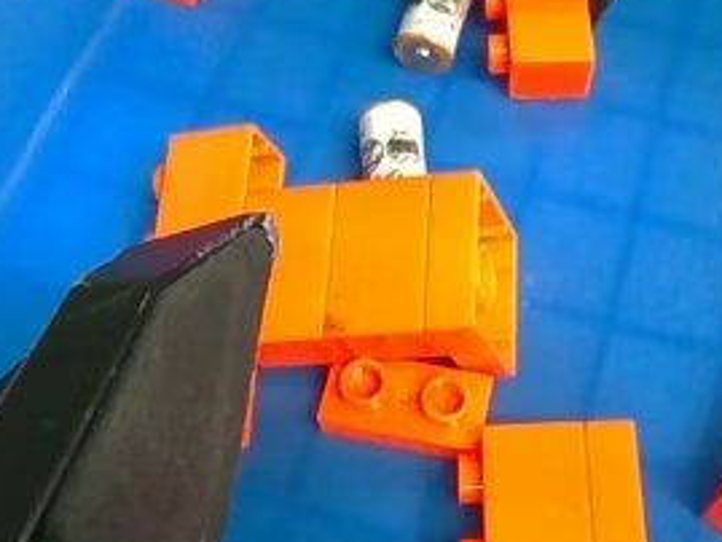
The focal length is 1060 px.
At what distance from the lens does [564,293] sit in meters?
0.208

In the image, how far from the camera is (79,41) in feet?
0.784

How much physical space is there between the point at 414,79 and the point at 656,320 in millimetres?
76

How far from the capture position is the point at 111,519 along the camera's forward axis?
7.1 cm

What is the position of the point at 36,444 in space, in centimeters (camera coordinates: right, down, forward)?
(-1.9, 1.0, 6.9)

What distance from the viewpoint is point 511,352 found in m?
0.198

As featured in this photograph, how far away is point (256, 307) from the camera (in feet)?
0.335

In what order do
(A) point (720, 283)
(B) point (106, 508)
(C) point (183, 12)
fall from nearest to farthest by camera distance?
(B) point (106, 508), (A) point (720, 283), (C) point (183, 12)

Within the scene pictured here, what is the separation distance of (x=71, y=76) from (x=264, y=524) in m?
0.108

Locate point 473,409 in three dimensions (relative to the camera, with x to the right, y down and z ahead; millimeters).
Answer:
(21, 25, 192)

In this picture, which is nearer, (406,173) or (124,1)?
(406,173)

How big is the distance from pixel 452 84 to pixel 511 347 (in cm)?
6.6

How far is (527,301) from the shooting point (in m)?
0.208

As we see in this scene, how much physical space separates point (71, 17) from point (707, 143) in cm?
13.9

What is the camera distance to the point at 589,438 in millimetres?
181

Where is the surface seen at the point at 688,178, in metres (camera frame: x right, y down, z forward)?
(0.070, -0.020, 0.218)

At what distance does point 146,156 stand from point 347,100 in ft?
0.143

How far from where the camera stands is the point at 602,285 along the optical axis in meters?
0.209

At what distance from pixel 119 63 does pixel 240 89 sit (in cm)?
2.8

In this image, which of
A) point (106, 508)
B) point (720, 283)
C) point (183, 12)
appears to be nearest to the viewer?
point (106, 508)

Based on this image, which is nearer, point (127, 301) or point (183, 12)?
point (127, 301)

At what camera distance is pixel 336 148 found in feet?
0.747

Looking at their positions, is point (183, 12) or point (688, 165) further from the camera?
point (183, 12)
